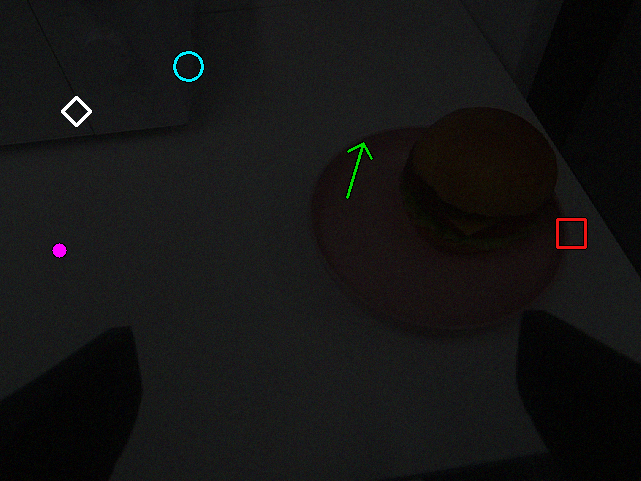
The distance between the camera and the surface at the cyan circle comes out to 534 mm.
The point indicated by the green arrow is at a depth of 461 mm.
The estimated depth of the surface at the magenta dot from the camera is 432 mm.
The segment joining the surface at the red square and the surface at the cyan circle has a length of 407 mm.
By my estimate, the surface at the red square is 425 mm from the camera.
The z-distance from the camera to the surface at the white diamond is 475 mm.
